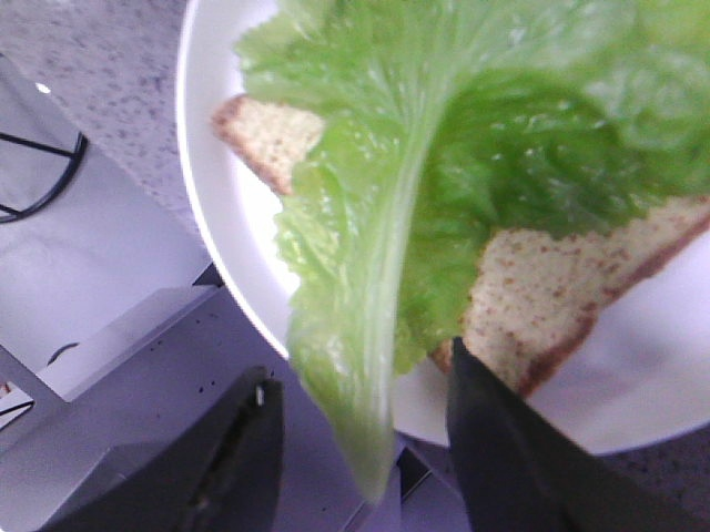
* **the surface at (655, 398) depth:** 0.14 m
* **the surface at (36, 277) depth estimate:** 1.17 m
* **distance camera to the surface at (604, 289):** 0.14 m
